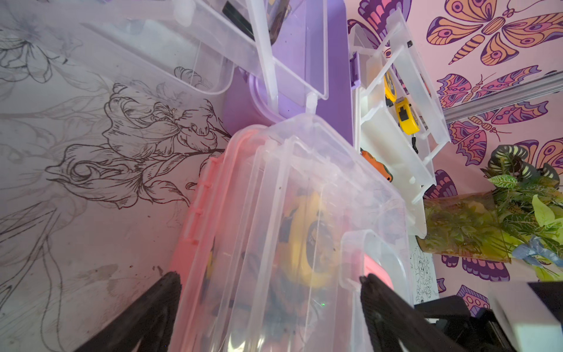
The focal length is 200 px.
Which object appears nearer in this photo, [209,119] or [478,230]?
[209,119]

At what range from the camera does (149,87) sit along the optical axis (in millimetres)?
167

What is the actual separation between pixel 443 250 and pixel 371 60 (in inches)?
20.59

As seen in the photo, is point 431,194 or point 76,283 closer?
point 76,283

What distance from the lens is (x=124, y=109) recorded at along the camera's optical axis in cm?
15.9

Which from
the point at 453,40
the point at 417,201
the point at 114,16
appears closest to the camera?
the point at 114,16

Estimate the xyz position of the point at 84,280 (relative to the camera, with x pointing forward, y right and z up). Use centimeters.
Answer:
(12.6, -12.1, -6.5)

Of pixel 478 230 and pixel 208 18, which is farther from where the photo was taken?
pixel 478 230

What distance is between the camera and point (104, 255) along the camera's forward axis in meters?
0.14

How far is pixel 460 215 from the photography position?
0.49 metres

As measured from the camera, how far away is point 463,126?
0.65 m

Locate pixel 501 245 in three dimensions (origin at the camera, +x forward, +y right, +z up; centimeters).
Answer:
(43.7, 50.9, -15.2)

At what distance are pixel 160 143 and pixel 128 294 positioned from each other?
10.9cm

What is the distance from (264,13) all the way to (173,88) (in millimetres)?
116

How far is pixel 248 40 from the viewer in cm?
12.3

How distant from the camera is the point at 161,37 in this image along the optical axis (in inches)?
7.42

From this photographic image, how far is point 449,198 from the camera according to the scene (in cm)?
53.6

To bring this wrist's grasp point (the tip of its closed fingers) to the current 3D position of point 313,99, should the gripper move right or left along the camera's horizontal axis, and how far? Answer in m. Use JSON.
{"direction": "right", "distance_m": 0.034}

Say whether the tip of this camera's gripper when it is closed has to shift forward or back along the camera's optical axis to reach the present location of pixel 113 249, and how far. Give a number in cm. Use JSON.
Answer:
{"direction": "forward", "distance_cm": 4.3}

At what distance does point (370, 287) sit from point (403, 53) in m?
0.32

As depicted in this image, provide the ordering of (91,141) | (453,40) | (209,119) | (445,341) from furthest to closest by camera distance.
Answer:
(453,40)
(209,119)
(91,141)
(445,341)

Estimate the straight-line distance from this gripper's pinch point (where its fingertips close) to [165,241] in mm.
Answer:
108

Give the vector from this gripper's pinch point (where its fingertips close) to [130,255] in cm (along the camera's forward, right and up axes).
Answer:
(4.8, -10.4, -0.6)

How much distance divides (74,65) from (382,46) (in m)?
0.39

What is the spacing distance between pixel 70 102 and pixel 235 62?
119mm

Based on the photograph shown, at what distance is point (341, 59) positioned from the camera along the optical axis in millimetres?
291

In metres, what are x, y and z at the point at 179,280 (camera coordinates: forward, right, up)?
(0.085, -0.040, -0.044)
